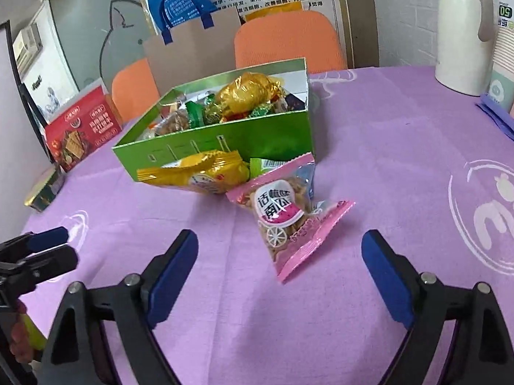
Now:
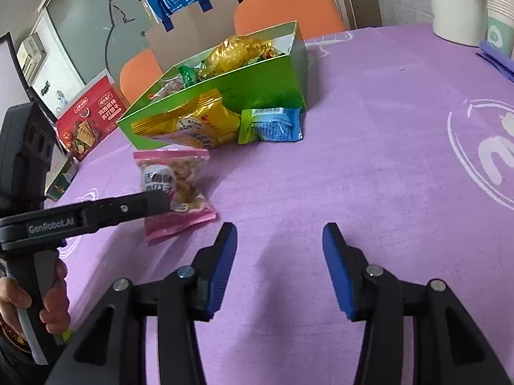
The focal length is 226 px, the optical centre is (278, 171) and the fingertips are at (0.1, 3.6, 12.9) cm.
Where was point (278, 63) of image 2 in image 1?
[296, 117]
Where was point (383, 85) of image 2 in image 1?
[391, 141]
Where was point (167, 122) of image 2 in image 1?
[178, 175]
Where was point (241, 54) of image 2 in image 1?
[253, 97]
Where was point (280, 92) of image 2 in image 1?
[291, 143]
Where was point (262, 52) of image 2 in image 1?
[270, 91]
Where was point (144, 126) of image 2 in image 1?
[152, 175]
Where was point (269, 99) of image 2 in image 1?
[280, 149]
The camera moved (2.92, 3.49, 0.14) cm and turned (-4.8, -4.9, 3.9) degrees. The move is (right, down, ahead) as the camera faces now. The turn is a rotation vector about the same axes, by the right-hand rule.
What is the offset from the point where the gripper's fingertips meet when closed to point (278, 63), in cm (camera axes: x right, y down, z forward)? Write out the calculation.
Same point in image 1: (296, 117)
Lens distortion: small
Without the rotation = (296, 117) rotated by (4.8, 4.9, -3.9) degrees = (312, 94)
Parallax in x = 312 - 278 = 34 px
Pixels from centre = 312 - 278 = 34 px
Depth = (focal length · move right - pixels from centre · move ahead) / parallax = (226 · 2.92 - 34 · 0.14) / 34 = (659.92 - 4.76) / 34 = 655.16 / 34 = 19.3 cm
Right of the camera ≈ 0.0 cm
Down from the camera ≈ -10.1 cm
Offset = (right, down, depth) - fingertips = (0.0, -10.1, 19.3) - (0.1, 3.6, 12.9) = (-0.1, -13.7, 6.4) cm
Would the fingertips close on that exact spot? no
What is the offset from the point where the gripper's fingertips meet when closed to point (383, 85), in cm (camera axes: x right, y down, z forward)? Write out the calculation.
Same point in image 1: (391, 141)
Lens distortion: too large to triangulate
Depth ≈ 23.1 cm
Right of the camera ≈ 12.4 cm
Down from the camera ≈ -10.2 cm
Offset = (right, down, depth) - fingertips = (12.4, -10.2, 23.1) - (0.1, 3.6, 12.9) = (12.3, -13.8, 10.2) cm
Would the fingertips close on that exact spot? no
